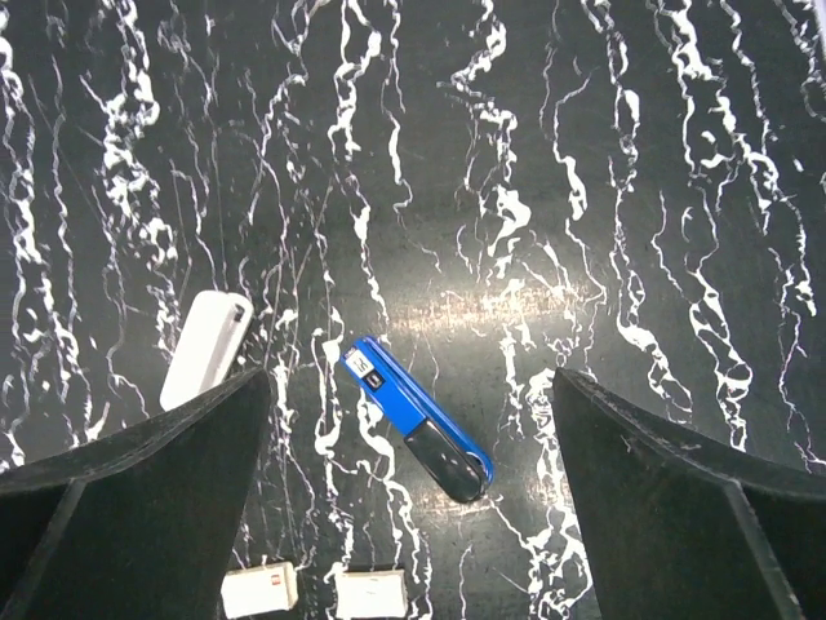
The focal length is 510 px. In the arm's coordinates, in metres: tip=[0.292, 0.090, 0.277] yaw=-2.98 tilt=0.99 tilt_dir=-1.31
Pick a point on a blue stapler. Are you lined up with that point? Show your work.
Blue stapler: pixel (452, 457)
Where the gripper would land, going straight down: (458, 377)
Offset right in the image ≈ -0.002 m
Offset up in the image ≈ -0.054 m
Image right, in the arm's axes = (cos(yaw), sin(yaw)) = (cos(-2.98), sin(-2.98)) = (-0.987, -0.161)
Image up, in the arm's axes = (-sin(yaw), cos(yaw)) = (0.161, -0.987)
Move = offset right × image right + offset up × image up = -0.002 × (-0.987, -0.161) + (-0.054) × (0.161, -0.987) = (-0.007, 0.054) m
Target = tip + move = (0.292, 0.090) + (-0.007, 0.054) = (0.285, 0.144) m
Length of the move = √((-0.007)² + 0.054²) = 0.054 m
Lined up (within 0.02 m)? 0.054 ≥ 0.02, so no
